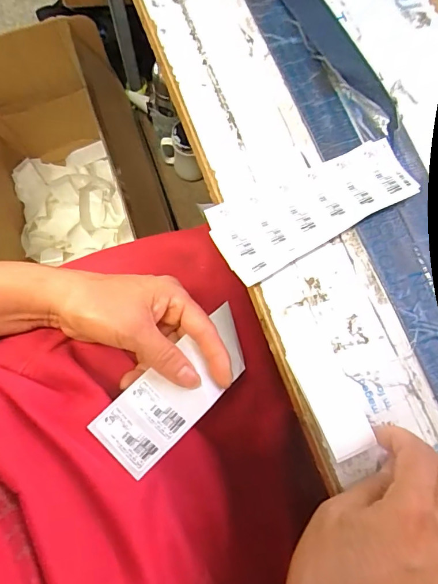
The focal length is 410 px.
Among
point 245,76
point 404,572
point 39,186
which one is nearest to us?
point 404,572

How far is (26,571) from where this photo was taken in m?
0.194

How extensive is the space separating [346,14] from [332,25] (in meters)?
0.020

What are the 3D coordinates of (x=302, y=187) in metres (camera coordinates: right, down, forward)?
(0.065, -0.082, 0.323)

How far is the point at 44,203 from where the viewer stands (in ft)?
3.465

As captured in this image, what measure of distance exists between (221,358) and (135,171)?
0.842 metres

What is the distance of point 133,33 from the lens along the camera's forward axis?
84.2 cm

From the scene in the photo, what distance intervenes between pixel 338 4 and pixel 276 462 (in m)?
0.426

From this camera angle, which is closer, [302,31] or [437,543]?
[437,543]

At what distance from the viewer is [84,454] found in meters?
0.264

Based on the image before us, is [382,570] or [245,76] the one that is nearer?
[382,570]

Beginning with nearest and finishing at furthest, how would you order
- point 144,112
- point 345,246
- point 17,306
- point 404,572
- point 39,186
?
point 404,572 → point 17,306 → point 345,246 → point 144,112 → point 39,186

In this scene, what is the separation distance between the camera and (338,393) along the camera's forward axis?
0.289 m

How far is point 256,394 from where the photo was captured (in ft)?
1.312

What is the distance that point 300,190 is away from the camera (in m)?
0.323

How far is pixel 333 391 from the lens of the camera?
0.289 metres

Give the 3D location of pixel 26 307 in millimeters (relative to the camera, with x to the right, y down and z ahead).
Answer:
(-135, 11, 290)

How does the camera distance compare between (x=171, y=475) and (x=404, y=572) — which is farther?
(x=171, y=475)

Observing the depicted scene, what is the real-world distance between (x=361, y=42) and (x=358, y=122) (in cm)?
9.1

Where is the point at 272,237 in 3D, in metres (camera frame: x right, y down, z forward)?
(0.040, -0.041, 0.313)

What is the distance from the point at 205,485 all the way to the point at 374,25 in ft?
1.409

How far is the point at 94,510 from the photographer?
239mm

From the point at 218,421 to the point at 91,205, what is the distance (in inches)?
32.88
